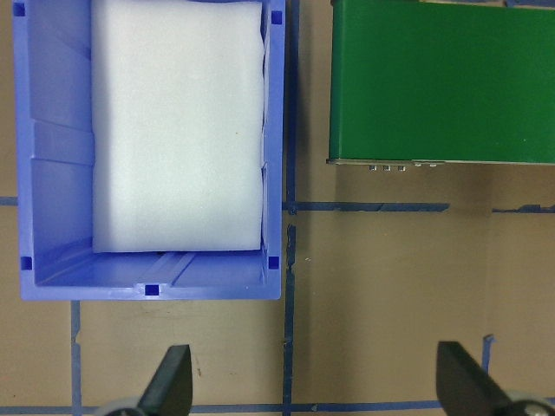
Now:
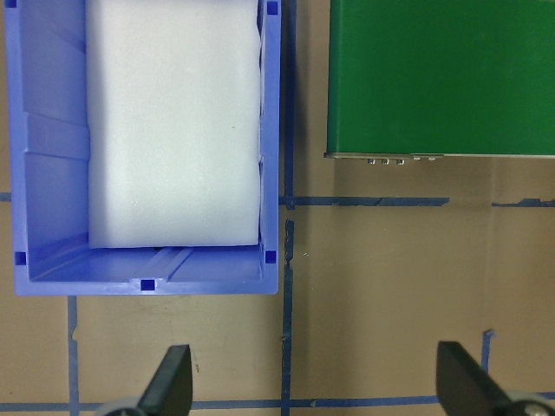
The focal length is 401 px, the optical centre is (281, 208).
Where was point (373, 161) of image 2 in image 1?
[374, 167]
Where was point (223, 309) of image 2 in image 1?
[225, 314]
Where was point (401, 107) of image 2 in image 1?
[402, 115]
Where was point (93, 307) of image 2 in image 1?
[96, 311]
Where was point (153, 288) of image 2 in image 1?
[157, 293]
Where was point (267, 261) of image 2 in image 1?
[270, 266]
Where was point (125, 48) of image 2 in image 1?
[130, 55]
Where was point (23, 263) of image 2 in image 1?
[29, 267]
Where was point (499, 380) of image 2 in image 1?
[500, 385]
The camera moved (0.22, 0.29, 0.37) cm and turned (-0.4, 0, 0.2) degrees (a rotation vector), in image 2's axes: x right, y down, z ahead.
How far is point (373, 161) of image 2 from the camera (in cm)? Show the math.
Same point in image 1: (374, 167)
Lens distortion: small
With the camera's turn undone = (374, 167) rotated by (0.4, 0, -0.2) degrees = (374, 164)
Parallax in y = 164 - 161 = 3 px, too small to triangulate
Depth by eye ≈ 43.6 cm
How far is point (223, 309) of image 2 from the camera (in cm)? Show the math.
Same point in image 1: (225, 314)
Lens distortion: small
With the camera's turn undone = (225, 314) rotated by (0.4, 0, -0.2) degrees = (225, 311)
Parallax in x = 225 - 223 = 2 px, too small to triangulate
Depth by eye ≈ 45.4 cm
